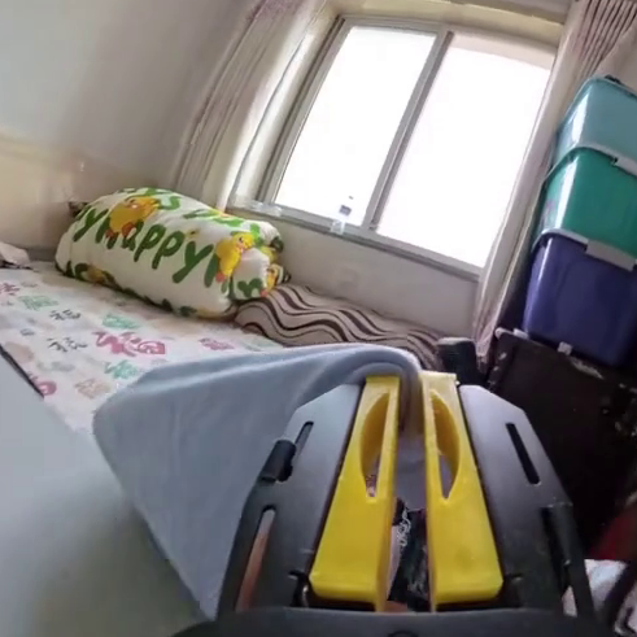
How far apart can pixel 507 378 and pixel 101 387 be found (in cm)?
103.0

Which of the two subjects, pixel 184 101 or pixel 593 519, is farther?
pixel 184 101

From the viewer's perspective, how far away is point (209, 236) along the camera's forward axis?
1429mm

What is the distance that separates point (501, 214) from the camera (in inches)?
63.67

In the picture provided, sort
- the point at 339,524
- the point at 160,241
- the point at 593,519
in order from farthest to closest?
the point at 160,241, the point at 593,519, the point at 339,524

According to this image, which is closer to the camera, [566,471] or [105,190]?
[566,471]

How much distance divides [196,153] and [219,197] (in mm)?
362

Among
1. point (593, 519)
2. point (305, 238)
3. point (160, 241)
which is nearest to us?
point (593, 519)

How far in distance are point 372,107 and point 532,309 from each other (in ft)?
5.168

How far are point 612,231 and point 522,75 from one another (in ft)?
4.430

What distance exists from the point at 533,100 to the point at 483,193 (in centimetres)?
64.7

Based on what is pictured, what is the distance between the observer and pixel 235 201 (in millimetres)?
2038

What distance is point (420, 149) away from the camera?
5.940ft

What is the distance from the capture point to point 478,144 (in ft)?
5.522

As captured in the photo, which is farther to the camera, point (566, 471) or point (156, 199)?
point (156, 199)

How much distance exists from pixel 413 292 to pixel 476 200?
1.957ft

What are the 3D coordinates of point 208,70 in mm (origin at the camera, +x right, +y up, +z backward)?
(-784, 1569, -2061)

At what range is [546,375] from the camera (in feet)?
2.926

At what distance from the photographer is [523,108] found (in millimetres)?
1584

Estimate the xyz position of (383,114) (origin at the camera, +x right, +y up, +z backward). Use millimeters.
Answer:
(309, 1161, -1900)

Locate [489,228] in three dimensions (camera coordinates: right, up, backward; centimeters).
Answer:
(82.1, 46.4, -164.7)

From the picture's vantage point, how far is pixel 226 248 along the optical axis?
1.421 meters

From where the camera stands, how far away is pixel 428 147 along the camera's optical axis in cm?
179.2
